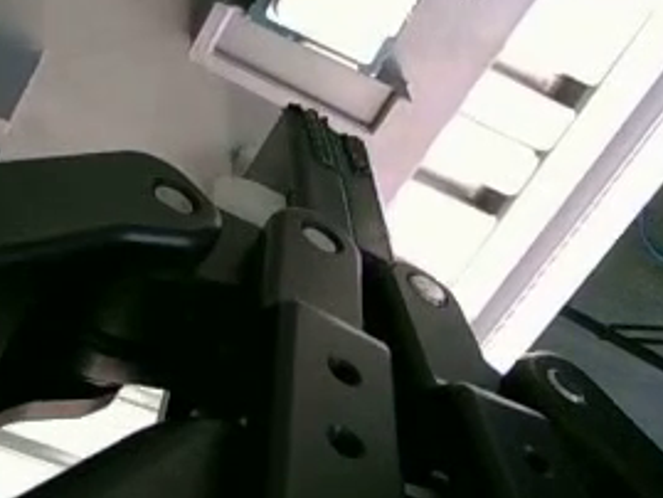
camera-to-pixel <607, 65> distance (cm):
27.8
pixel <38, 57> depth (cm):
25.6
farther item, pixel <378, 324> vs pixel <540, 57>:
pixel <540, 57>
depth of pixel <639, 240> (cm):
136.7
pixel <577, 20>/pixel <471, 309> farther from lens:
pixel <471, 309>
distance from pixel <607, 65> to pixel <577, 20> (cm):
1.6
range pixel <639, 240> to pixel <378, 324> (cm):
130.9
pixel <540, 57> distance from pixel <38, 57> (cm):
13.8
